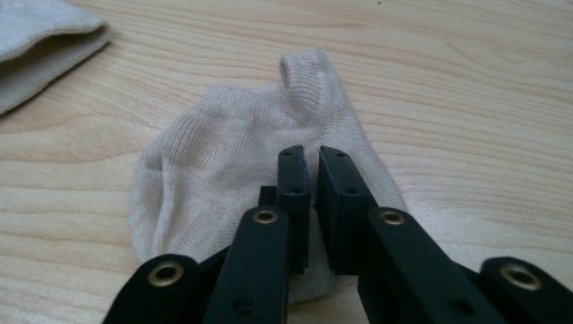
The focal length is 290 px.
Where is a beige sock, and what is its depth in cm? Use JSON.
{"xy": [207, 165], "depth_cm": 10.2}
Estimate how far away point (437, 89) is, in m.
0.142
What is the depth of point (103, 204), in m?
0.110
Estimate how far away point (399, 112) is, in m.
0.135
